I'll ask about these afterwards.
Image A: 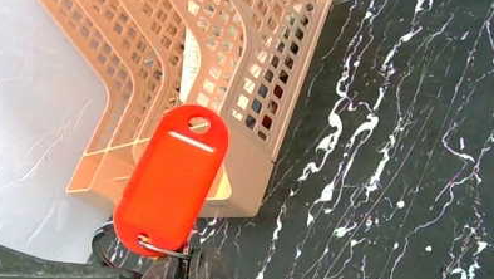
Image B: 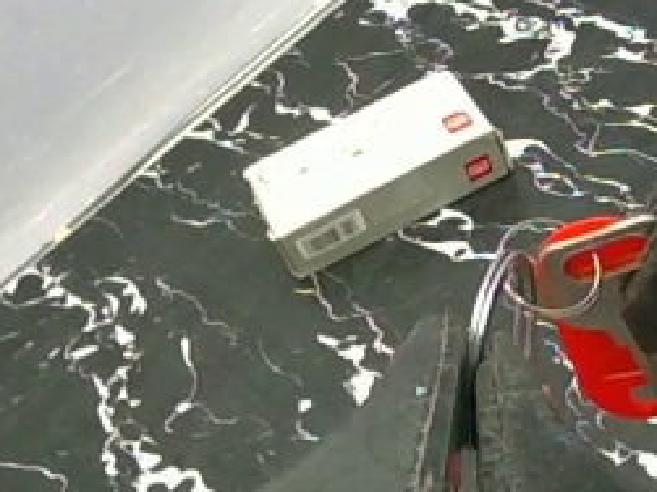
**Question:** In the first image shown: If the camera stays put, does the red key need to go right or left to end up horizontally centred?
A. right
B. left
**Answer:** A. right

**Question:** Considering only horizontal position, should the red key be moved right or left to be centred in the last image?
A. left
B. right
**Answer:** A. left

